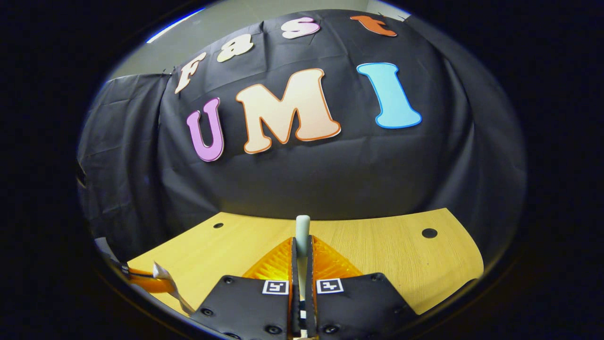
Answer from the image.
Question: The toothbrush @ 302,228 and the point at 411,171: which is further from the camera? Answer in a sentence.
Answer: Of the toothbrush @ 302,228 and the point at 411,171, the more remote from the camera is the point at 411,171.

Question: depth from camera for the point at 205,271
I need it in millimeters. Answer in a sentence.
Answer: The distance between the lens and the point at 205,271 is 285 millimetres.

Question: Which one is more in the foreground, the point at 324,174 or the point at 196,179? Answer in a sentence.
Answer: For the point at 324,174 versus the point at 196,179, closer to the camera is the point at 324,174.

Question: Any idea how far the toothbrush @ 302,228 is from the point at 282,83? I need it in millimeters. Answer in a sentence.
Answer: The 3D distance between the toothbrush @ 302,228 and the point at 282,83 comes to 531 millimetres.

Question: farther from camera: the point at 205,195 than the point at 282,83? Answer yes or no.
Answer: Yes

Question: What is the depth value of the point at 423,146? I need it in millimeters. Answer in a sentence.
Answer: The point at 423,146 has a depth from the camera of 364 millimetres.

